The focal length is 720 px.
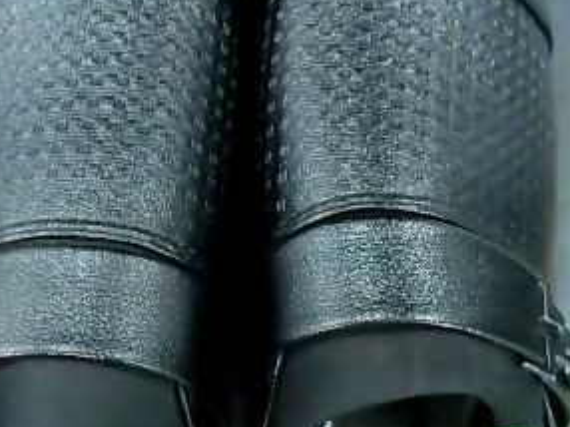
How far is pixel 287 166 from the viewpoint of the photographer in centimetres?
14.9

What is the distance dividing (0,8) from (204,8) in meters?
0.046

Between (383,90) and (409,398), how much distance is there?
0.062m

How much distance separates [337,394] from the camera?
125mm

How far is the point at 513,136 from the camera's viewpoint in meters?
0.148

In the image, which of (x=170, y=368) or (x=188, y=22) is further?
(x=188, y=22)

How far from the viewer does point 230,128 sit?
158 mm

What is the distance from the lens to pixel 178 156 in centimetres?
14.5

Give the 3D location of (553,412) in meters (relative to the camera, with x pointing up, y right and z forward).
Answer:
(-0.040, 0.055, 0.136)

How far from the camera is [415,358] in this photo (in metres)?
0.126

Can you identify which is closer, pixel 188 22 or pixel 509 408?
pixel 509 408

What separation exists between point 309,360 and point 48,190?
0.195ft

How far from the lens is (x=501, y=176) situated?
0.145 meters

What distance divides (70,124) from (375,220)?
0.207ft

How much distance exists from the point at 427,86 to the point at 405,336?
52mm

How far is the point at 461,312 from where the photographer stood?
13.0cm

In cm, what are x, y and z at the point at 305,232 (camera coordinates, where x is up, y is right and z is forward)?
(-0.4, 0.4, 14.1)

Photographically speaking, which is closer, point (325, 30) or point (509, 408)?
point (509, 408)

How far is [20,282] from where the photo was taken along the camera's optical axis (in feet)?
0.417

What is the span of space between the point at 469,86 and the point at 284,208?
47 mm

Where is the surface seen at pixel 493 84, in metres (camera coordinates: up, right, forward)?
(0.028, 0.044, 0.148)
